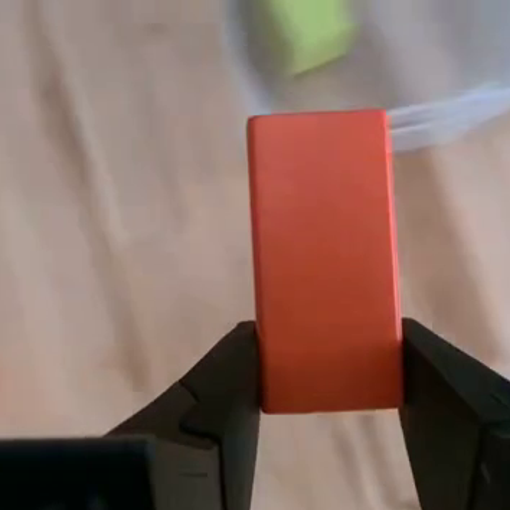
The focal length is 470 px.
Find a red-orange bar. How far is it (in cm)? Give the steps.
Position in the image: (320, 164)
Opposite edges: (316, 112), (333, 410)
Span in the image = √((333 - 316)² + (410 - 112)²) = 298 px
Actual span ≈ 6.1 cm
Depth = focal length × actual span / span in the image = 470 × 6.1 / 298 = 9.6 cm
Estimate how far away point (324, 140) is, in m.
0.096
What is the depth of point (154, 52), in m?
0.242
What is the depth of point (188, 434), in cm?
5.9
